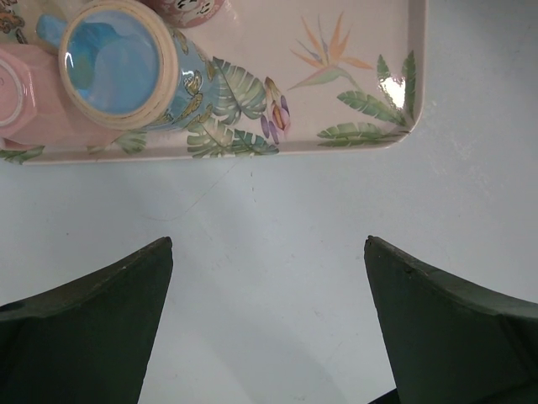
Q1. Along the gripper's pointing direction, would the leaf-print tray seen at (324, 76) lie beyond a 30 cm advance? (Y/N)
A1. N

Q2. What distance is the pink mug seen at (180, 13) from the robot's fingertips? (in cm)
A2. 23.4 cm

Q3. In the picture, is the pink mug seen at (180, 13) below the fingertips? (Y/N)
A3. N

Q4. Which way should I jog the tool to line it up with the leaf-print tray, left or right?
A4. Right

